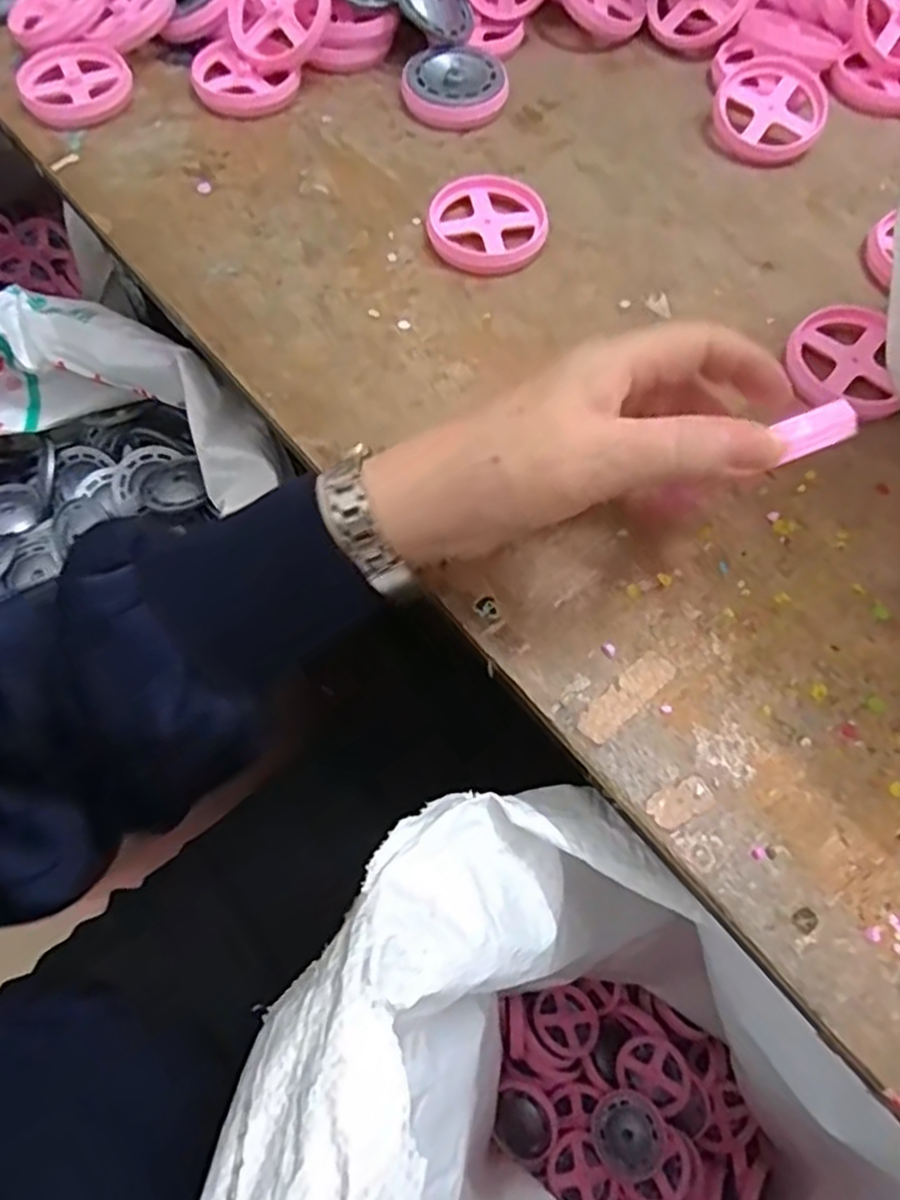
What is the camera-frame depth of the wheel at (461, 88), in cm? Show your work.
Edge pixels: (400, 88), (508, 88)
Actual size parallel to the image plane: about 6.7 cm
Size in the image = 508 - 400 = 108 px
Focal length: about 750 px
Distance = focal length * actual size / size in the image = 750 * 6.7 / 108 = 46.5 cm
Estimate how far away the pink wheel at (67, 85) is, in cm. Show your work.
Edge pixels: (15, 82), (134, 82)
Actual size parallel to the image plane: about 7.1 cm
Size in the image = 134 - 15 = 119 px
Distance = focal length * actual size / size in the image = 750 * 7.1 / 119 = 44.7 cm
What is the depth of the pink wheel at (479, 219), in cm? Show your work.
Edge pixels: (425, 224), (549, 224)
Actual size parallel to the image plane: about 6.8 cm
Size in the image = 549 - 425 = 124 px
Distance = focal length * actual size / size in the image = 750 * 6.8 / 124 = 41.1 cm
